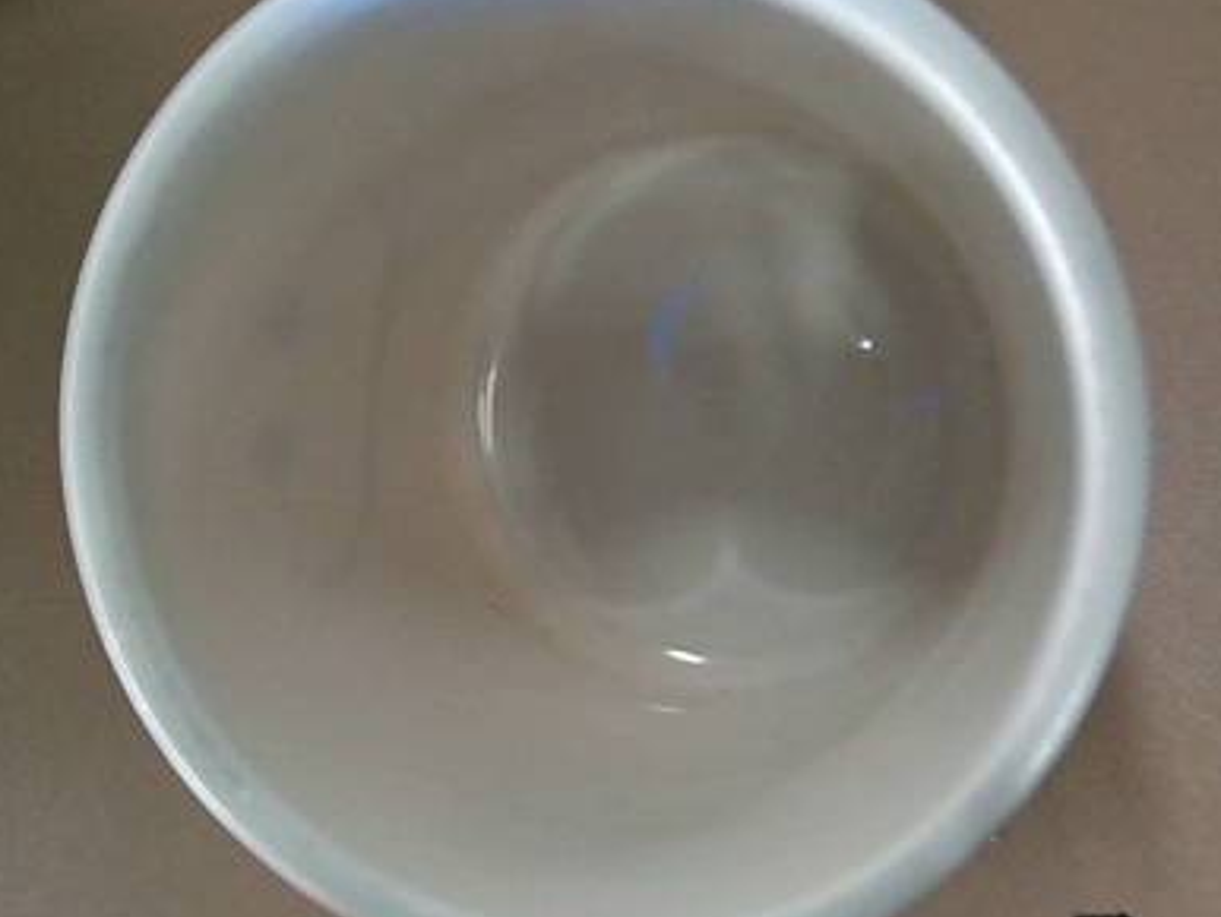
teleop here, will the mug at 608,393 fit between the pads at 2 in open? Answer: no
